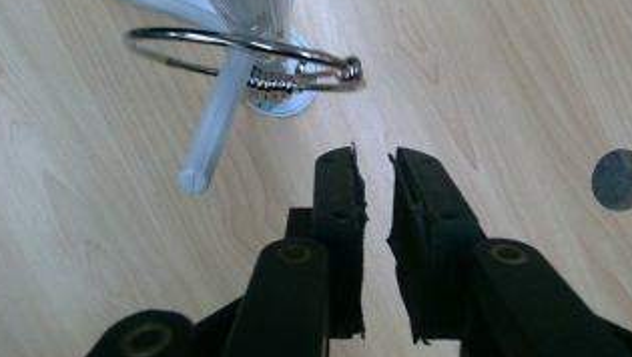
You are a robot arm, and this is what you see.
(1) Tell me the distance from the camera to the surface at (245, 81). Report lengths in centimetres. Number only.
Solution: 11.8
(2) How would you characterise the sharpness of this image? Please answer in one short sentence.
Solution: The image is somewhat soft and lacks fine detail.
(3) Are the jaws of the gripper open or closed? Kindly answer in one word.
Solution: Open
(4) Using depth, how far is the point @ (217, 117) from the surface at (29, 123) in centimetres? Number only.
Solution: 26.3
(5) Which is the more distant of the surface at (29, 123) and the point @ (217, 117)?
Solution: surface at (29, 123)
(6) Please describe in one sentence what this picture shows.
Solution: A black two-fingered gripper is positioned above a light wood-grain surface, near a metal ring with a coiled spring, a translucent pale stick and a clear object, with a dark round disc at the right edge.
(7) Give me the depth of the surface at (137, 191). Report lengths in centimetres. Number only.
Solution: 31.5
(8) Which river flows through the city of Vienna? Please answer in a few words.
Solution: The Danube
